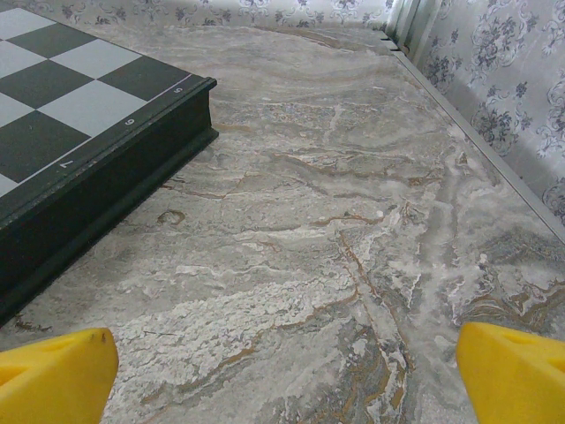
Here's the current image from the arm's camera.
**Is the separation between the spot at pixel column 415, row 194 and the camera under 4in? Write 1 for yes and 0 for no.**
0

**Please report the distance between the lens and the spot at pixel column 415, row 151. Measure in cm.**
25.8cm

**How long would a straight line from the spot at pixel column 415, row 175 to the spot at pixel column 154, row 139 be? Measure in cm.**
17.2cm

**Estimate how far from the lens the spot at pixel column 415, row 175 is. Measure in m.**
0.240m

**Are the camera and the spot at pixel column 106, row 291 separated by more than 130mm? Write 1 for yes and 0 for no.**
1

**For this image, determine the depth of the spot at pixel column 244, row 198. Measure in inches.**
8.2in

